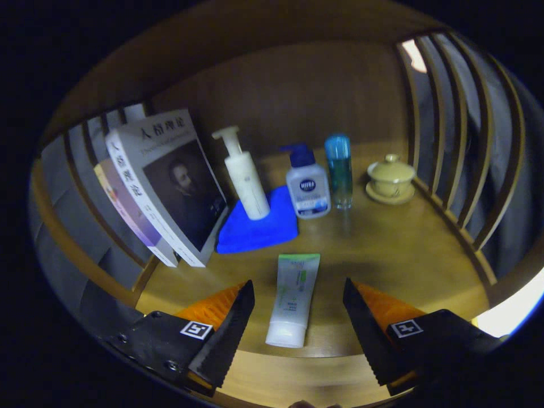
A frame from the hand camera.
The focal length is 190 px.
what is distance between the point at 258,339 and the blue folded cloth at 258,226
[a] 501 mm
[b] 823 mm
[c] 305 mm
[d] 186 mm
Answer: [d] 186 mm
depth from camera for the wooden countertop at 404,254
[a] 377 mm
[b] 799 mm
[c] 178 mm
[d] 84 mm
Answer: [c] 178 mm
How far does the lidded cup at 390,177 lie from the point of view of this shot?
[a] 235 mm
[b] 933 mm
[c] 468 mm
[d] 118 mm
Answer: [a] 235 mm
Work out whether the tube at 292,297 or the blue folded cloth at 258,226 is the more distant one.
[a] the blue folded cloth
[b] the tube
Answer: [a] the blue folded cloth
